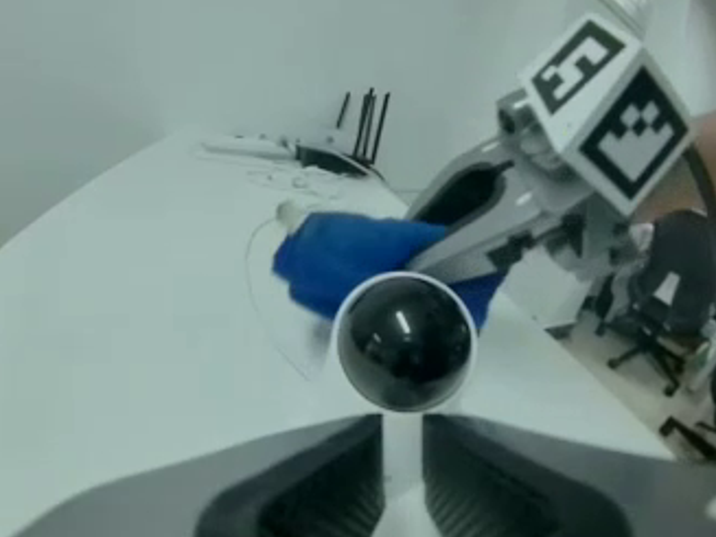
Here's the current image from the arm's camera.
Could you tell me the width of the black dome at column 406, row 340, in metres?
0.061 metres.

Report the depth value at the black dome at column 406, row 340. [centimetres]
13.0 centimetres.

